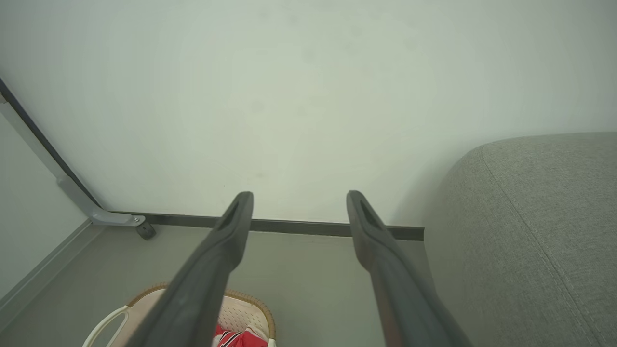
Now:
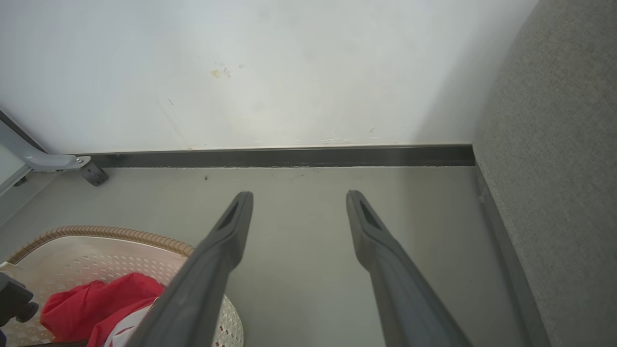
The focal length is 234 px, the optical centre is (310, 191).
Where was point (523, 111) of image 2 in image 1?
[436, 229]
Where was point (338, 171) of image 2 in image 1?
[336, 239]
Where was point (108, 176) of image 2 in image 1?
[155, 232]
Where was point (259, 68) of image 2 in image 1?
[288, 177]
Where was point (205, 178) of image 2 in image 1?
hidden
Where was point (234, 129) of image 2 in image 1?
[265, 208]
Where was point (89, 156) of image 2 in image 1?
[143, 216]
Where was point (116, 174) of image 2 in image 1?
[163, 230]
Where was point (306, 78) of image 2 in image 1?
[319, 184]
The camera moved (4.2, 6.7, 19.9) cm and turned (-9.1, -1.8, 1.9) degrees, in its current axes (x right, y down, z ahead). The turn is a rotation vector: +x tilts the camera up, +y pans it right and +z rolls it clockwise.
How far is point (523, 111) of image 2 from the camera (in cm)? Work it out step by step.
In image 1: (436, 229)
Lens distortion: too large to triangulate
Depth by eye ≈ 20.3 cm
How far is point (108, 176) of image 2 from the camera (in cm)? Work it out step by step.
In image 1: (155, 232)
Lens distortion: too large to triangulate
Depth by eye ≈ 59.4 cm
